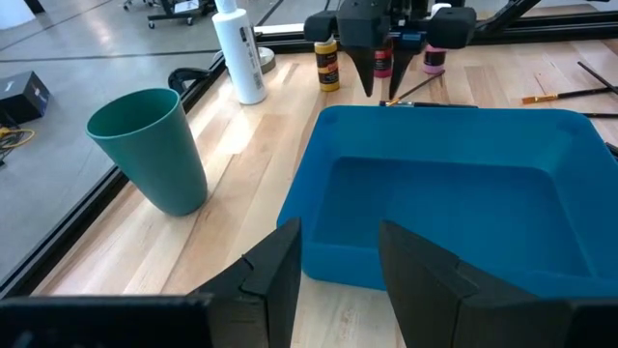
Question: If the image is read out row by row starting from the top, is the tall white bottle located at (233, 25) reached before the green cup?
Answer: yes

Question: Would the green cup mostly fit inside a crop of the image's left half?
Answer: yes

